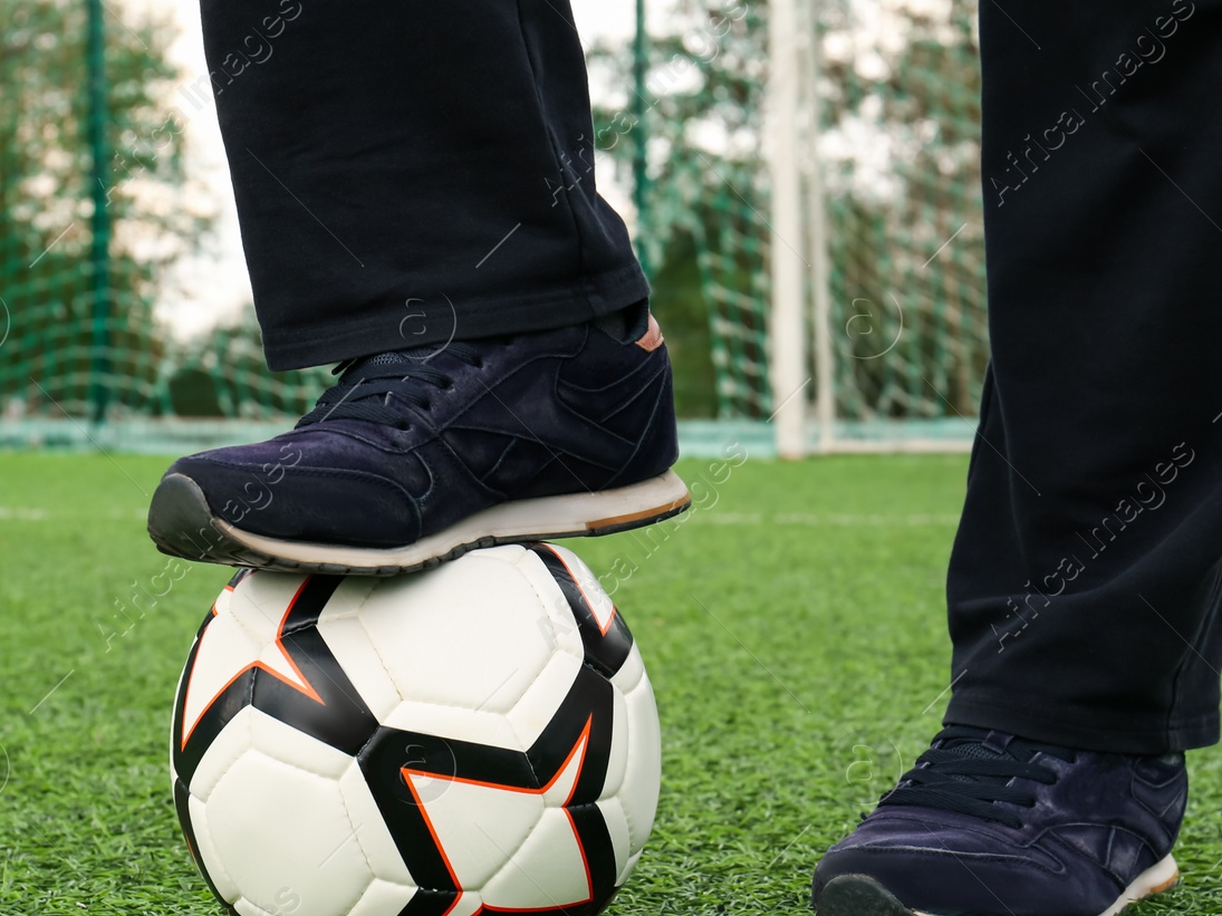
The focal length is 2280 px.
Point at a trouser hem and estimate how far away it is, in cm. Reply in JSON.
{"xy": [460, 321], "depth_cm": 108.7}
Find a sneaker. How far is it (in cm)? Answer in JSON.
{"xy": [441, 458], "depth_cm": 104.6}
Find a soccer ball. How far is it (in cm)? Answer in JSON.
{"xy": [417, 759], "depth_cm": 100.5}
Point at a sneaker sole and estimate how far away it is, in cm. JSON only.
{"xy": [462, 536], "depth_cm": 106.1}
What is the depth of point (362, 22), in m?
1.059
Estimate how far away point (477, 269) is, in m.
1.083
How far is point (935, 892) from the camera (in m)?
1.031
